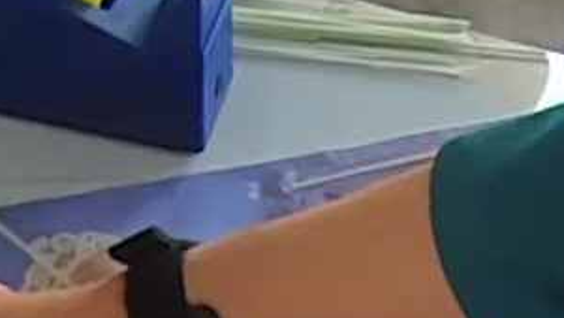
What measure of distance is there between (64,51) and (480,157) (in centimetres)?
30.1

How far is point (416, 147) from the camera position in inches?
23.15

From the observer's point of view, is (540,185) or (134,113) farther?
(134,113)

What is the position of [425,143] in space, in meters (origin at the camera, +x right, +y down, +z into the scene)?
(0.077, -0.008, 0.591)

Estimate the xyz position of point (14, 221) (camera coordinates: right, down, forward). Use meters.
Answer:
(-0.132, 0.031, 0.525)

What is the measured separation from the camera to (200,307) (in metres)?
0.336

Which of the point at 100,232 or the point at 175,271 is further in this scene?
the point at 100,232

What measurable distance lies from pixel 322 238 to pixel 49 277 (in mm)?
219

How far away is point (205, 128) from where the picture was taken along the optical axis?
569 millimetres

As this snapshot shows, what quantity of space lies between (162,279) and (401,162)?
0.250 m

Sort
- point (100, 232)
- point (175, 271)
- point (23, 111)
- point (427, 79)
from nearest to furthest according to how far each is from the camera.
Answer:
point (175, 271), point (100, 232), point (23, 111), point (427, 79)

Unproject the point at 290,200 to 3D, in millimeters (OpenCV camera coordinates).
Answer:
(4, 21, 557)

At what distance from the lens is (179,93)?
1.826ft

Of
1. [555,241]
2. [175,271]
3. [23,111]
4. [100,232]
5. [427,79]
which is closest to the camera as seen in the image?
[555,241]

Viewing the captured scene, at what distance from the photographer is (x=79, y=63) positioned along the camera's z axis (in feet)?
1.808

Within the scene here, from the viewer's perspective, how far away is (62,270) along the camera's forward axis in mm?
506

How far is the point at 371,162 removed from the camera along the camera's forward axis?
22.37 inches

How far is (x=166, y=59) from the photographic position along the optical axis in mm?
542

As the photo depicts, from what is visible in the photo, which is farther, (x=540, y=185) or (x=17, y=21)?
(x=17, y=21)

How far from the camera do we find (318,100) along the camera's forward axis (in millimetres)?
643

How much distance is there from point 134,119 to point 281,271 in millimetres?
261

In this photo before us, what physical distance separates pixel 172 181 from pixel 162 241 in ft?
0.665

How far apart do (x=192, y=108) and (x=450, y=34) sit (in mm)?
180
